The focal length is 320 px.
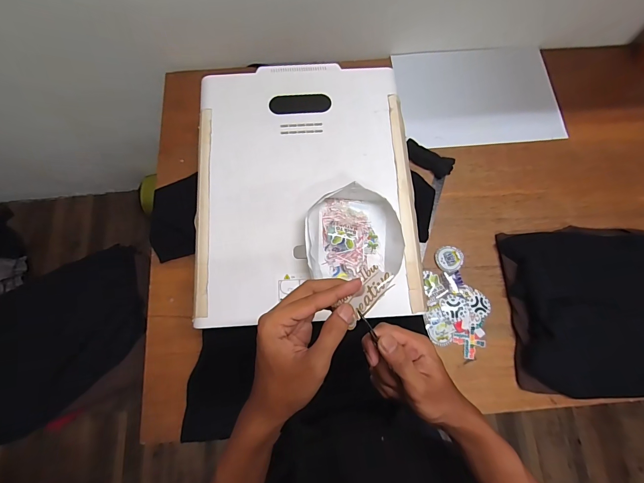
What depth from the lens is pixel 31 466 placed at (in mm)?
1325

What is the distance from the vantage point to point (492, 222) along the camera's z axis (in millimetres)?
756

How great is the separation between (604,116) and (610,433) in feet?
4.43

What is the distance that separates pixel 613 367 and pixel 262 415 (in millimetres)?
773

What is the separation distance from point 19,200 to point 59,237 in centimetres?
33.2

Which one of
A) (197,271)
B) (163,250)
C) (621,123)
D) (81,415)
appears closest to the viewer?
(197,271)

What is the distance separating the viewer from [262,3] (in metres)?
0.87

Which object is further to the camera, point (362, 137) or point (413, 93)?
point (413, 93)

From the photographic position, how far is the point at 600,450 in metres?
1.34

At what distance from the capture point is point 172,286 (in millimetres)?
715

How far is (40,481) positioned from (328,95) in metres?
1.87

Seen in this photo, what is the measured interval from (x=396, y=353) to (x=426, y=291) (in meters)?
0.44

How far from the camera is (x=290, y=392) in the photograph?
0.908ft

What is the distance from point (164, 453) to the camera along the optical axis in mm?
1289

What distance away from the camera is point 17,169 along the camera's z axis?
1.56 meters

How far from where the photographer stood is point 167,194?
769mm

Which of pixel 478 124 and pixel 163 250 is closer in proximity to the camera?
pixel 163 250

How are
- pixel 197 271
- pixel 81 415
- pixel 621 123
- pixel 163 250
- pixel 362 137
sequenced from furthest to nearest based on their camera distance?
pixel 81 415
pixel 621 123
pixel 163 250
pixel 362 137
pixel 197 271

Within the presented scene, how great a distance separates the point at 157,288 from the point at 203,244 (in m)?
0.22

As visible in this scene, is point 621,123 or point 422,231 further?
point 621,123

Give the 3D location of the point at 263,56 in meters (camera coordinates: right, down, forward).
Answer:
(-0.171, -0.541, 0.935)

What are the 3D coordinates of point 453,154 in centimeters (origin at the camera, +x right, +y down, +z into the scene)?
(32.6, -21.5, 79.4)

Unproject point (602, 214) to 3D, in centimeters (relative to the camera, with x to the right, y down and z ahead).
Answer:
(65.8, -6.4, 74.9)
